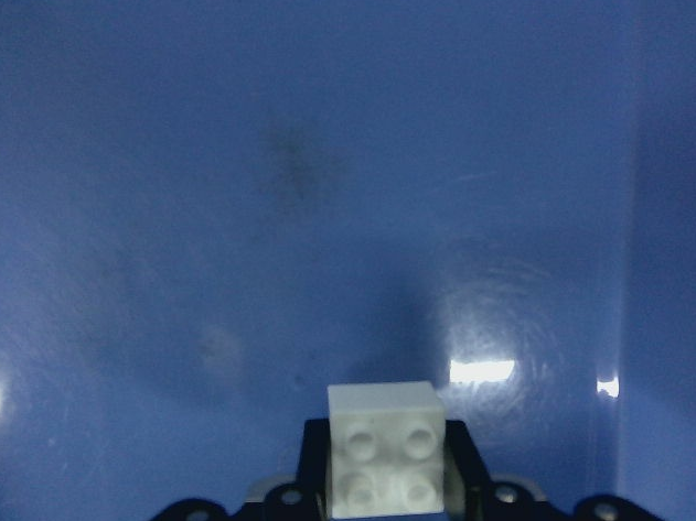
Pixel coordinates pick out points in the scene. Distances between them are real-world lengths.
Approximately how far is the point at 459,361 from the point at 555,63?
0.323 ft

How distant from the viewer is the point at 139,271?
0.509 feet

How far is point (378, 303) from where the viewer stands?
0.162m

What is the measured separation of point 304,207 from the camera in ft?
0.512

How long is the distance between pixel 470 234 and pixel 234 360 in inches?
3.34

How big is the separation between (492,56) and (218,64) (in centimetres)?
8.1

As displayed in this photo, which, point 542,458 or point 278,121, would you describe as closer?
point 278,121

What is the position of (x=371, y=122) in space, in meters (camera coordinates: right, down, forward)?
(0.007, -0.042, 0.154)

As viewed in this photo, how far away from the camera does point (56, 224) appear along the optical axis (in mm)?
151

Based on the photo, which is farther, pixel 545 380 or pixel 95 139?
pixel 545 380

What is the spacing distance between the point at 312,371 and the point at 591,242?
10.0 centimetres

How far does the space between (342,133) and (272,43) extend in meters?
0.033

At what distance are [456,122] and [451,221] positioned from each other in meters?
0.030

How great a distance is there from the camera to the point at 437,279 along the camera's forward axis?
0.163m

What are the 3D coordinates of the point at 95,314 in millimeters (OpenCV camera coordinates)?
(-77, 16, 156)

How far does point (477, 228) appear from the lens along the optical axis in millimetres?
161

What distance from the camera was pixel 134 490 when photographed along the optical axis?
0.165 metres

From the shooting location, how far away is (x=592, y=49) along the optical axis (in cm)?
15.6

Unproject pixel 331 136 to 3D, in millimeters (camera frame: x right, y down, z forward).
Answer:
(-5, -38, 154)

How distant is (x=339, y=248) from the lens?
15.9 centimetres
